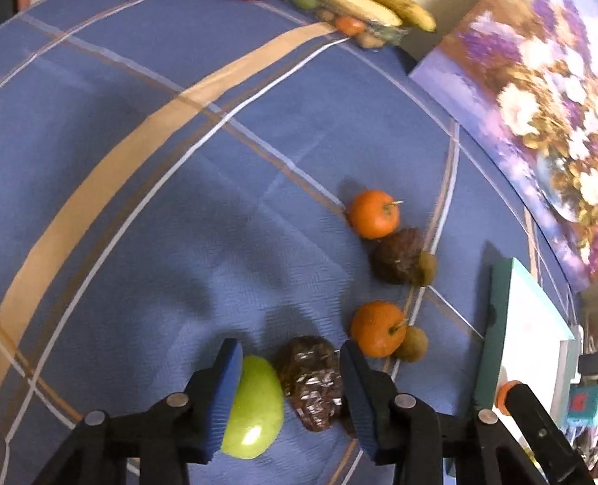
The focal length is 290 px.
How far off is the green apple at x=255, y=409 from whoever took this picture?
10.6 centimetres, roughly.
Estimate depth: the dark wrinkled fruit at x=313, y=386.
Its depth is about 12.4 centimetres.
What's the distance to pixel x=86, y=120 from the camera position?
It's about 15.2 centimetres away.
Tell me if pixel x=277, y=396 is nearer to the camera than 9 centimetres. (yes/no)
no
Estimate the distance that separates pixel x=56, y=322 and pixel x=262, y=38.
Somewhere around 31.6 centimetres.
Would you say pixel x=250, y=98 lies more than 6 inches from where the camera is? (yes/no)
yes
